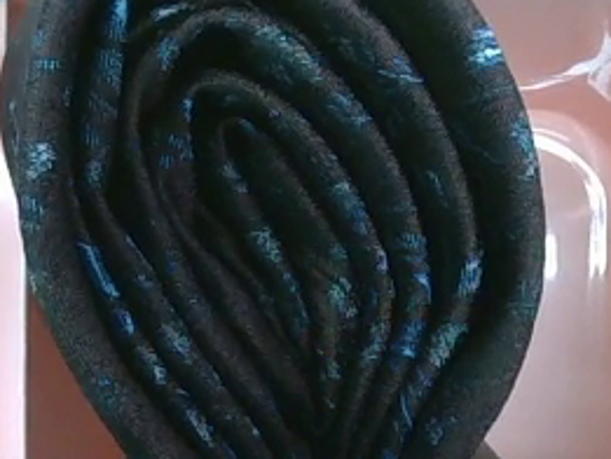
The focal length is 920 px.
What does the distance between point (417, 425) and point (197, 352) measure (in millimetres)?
24

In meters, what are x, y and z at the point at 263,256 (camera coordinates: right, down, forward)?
(-0.004, 0.003, 0.097)

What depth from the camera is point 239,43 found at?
94 mm

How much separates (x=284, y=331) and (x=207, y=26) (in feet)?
0.11

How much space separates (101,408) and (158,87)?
32 mm

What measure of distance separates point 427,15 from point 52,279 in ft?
0.15

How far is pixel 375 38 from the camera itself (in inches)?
3.68

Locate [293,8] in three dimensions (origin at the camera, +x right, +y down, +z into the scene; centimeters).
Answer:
(-0.1, -2.2, 9.5)

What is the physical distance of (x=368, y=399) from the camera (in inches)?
3.81

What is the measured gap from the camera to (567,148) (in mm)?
210

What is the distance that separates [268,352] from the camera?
97 mm

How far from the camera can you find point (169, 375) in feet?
0.31

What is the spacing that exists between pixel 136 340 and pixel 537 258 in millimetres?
42

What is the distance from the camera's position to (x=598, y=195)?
20.9 centimetres

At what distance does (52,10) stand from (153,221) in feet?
0.07

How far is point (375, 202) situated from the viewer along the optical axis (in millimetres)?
96

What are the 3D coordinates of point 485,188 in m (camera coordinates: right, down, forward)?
(0.019, -0.004, 0.096)

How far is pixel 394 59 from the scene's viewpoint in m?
0.09
